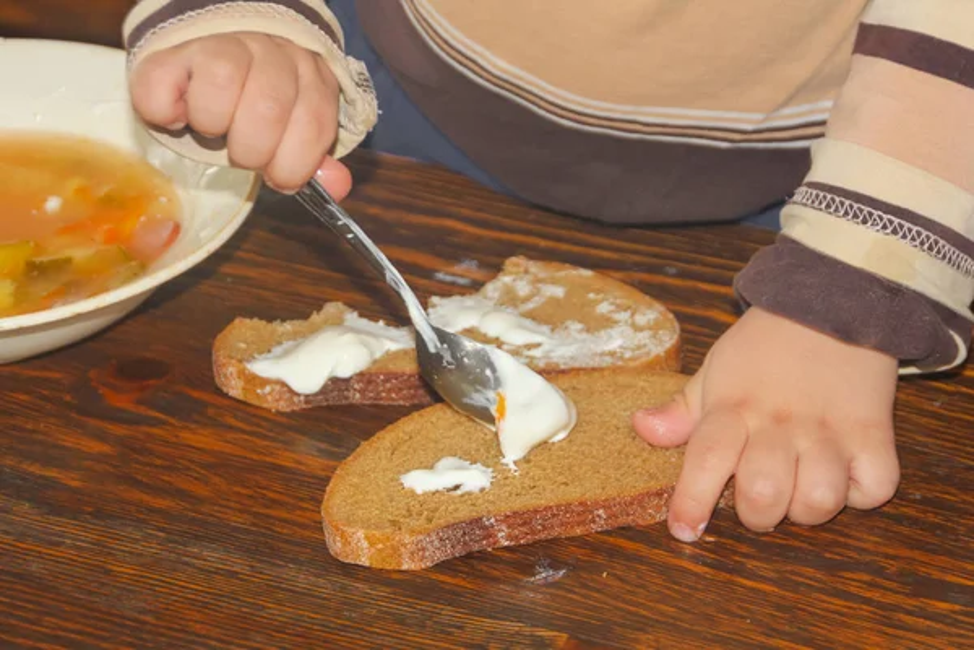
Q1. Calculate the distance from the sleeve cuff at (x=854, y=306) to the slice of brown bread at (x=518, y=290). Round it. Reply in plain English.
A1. Close to 11 centimetres.

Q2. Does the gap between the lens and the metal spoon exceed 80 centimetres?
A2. no

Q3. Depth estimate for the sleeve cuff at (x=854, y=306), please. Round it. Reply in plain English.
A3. The camera is 53 centimetres from the sleeve cuff at (x=854, y=306).

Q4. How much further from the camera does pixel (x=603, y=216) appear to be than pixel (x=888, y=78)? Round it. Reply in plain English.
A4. Roughly 12 centimetres farther from the camera.

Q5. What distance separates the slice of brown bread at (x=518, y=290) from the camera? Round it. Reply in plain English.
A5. Estimated at 60 centimetres.

